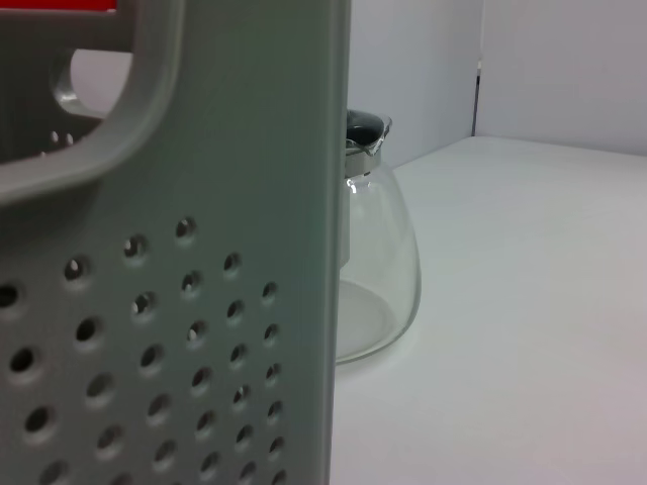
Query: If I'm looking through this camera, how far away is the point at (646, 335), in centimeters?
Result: 34.2 centimeters
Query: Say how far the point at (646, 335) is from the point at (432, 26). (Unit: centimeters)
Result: 42.7 centimeters
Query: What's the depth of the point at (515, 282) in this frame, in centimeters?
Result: 40.6 centimeters
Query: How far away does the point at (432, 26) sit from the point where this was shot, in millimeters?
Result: 657 millimeters
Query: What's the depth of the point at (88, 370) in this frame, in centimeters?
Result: 9.7 centimeters
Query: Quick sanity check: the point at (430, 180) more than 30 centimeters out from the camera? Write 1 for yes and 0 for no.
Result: 1
